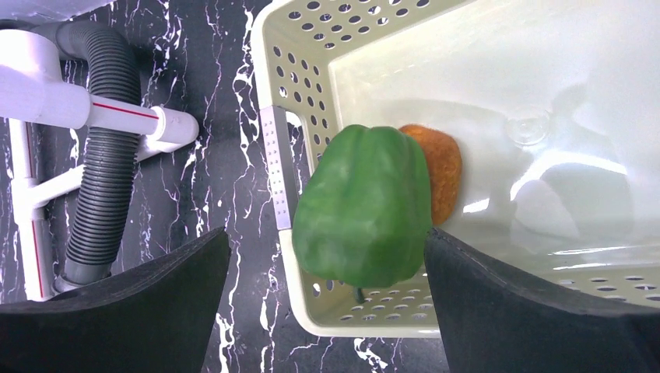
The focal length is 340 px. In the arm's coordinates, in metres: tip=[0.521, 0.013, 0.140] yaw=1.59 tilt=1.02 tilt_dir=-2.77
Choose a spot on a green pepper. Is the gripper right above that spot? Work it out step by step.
Green pepper: pixel (366, 207)
Going straight down, the gripper lands at: (346, 230)
Offset right in the image ≈ 0.009 m
Offset up in the image ≈ 0.011 m
Image right, in the arm's axes = (cos(yaw), sin(yaw)) = (cos(1.59), sin(1.59)) = (-0.019, 1.000)
Image up, in the arm's axes = (-sin(yaw), cos(yaw)) = (-1.000, -0.019)
Move = offset right · image right + offset up · image up = 0.009 · (-0.019, 1.000) + 0.011 · (-1.000, -0.019) = (-0.011, 0.009) m
Target = tip + move = (0.521, 0.013) + (-0.011, 0.009) = (0.510, 0.022) m
Distance to move = √((-0.011)² + 0.009²) = 0.014 m
Lined up (within 0.02 m)? 0.014 < 0.02, so yes
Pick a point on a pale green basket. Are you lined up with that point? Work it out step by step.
Pale green basket: pixel (482, 62)
Going straight down, the gripper lands at: (346, 230)
Offset right in the image ≈ 0.058 m
Offset up in the image ≈ 0.110 m
Image right, in the arm's axes = (cos(yaw), sin(yaw)) = (cos(1.59), sin(1.59)) = (-0.019, 1.000)
Image up, in the arm's axes = (-sin(yaw), cos(yaw)) = (-1.000, -0.019)
Move = offset right · image right + offset up · image up = 0.058 · (-0.019, 1.000) + 0.110 · (-1.000, -0.019) = (-0.111, 0.056) m
Target = tip + move = (0.521, 0.013) + (-0.111, 0.056) = (0.410, 0.069) m
Distance to move = √((-0.111)² + 0.056²) = 0.124 m
Lined up (within 0.02 m)? 0.124 ≥ 0.02, so no
